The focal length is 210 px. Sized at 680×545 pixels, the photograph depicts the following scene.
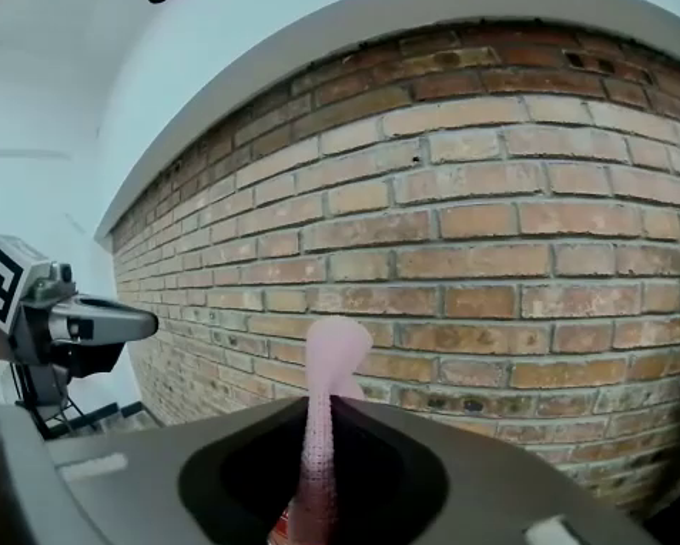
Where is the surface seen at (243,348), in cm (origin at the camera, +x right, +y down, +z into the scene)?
(-25.7, 20.1, 51.3)

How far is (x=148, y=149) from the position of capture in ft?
1.487

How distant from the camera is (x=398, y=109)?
0.324 m

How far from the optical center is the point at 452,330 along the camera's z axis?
0.311 meters

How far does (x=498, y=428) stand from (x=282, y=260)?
52.0cm

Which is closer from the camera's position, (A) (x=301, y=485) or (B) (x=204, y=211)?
(A) (x=301, y=485)

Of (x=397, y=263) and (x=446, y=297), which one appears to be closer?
(x=446, y=297)

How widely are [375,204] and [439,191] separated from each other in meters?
0.103

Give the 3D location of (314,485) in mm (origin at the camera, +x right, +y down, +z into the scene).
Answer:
(-11, 107, 78)

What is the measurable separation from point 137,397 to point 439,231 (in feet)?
7.384

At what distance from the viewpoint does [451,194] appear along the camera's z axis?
0.304m

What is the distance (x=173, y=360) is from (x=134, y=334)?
81.9cm

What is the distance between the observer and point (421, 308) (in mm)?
331

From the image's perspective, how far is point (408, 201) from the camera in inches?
13.07

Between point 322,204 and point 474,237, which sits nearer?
point 474,237

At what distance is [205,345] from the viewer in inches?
23.41

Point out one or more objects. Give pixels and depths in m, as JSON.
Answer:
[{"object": "cloth", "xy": [332, 361], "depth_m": 0.108}]

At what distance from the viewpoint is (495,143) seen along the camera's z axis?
0.269m
